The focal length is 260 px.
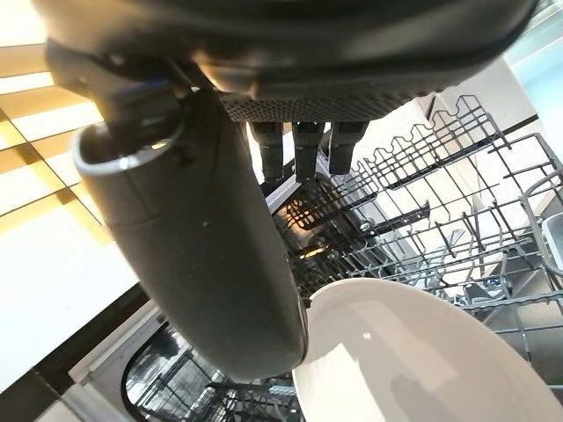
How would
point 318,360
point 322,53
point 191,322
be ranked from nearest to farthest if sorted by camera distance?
1. point 322,53
2. point 191,322
3. point 318,360

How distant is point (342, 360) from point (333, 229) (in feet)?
1.314

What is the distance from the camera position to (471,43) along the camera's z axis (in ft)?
0.172

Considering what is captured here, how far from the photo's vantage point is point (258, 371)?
0.285 feet

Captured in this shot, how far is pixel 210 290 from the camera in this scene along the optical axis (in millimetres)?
65

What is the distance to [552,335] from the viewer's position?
9.90 inches

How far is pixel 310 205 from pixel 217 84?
56.1cm

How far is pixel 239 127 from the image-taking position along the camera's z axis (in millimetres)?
100

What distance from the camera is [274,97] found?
0.208ft

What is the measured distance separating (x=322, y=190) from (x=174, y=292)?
53.7 cm

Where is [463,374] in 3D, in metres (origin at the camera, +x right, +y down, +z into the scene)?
(0.118, 0.099, 0.168)

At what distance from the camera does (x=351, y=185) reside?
0.554 metres

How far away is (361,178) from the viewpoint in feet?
1.779

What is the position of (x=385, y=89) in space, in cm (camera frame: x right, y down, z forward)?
(2.6, -3.1, 6.4)

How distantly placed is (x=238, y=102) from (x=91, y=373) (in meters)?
0.267

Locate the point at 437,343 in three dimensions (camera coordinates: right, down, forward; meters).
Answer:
(0.108, 0.084, 0.178)

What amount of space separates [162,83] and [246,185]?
0.026 m

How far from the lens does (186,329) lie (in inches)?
2.85

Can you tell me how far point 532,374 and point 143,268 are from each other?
198 mm

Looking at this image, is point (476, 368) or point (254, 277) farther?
point (476, 368)

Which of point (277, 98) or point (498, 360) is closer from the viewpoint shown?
point (277, 98)

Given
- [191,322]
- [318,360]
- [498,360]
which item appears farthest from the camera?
[318,360]

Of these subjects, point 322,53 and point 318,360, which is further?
point 318,360
